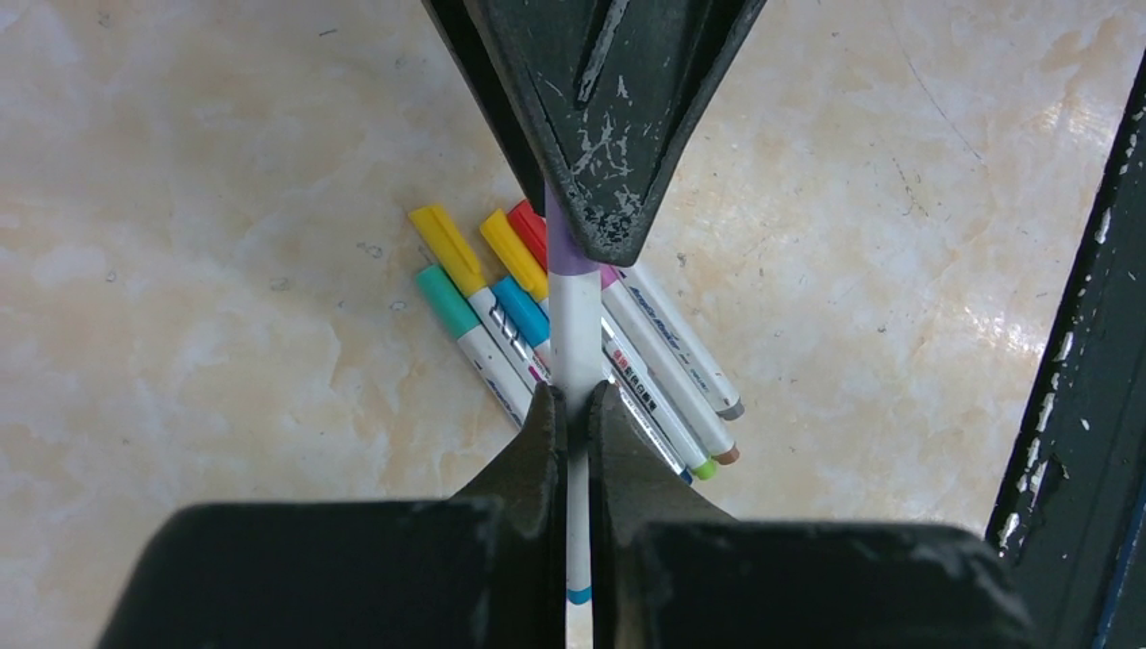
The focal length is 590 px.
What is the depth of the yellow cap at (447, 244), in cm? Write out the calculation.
Physical size ≈ 4.0 cm
Endpoints: (422, 207), (479, 290)
Apparent size = √((479 − 422)² + (290 − 207)²) = 101 px
Distance from the camera = focal length × physical size ÷ apparent size = 590 × 4.0 ÷ 101 = 23.4 cm
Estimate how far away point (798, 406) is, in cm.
26.4
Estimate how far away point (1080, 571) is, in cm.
27.9
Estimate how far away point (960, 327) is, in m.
0.28
